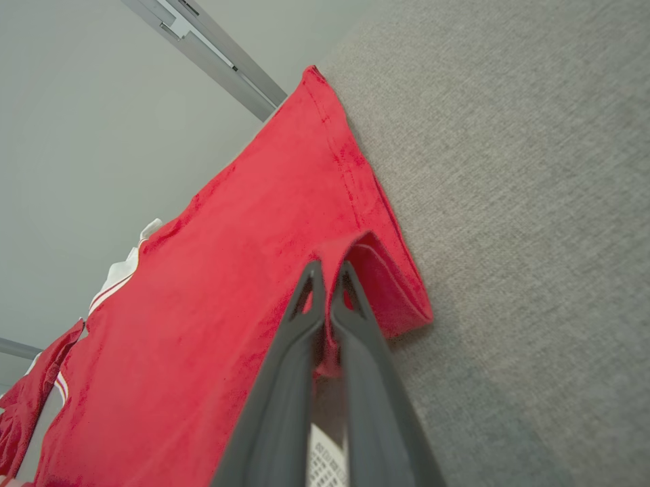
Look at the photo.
Depth estimate for the spot at (x=10, y=74), please.
A) 527 millimeters
B) 796 millimeters

A)

how far is it the spot at (x=485, y=88) to the spot at (x=10, y=74)
A) 457 millimeters
B) 744 millimeters

B)

I need to know which of the spot at (x=485, y=88) and the spot at (x=506, y=149) is farther from the camera.
A) the spot at (x=506, y=149)
B) the spot at (x=485, y=88)

B)

distance from camera to the spot at (x=244, y=124)?
A) 668 millimeters
B) 137 millimeters
C) 232 millimeters
D) 394 millimeters

A)

Does the spot at (x=141, y=74) lie farther from the camera than the spot at (x=460, y=287)?
A) Yes
B) No

A)

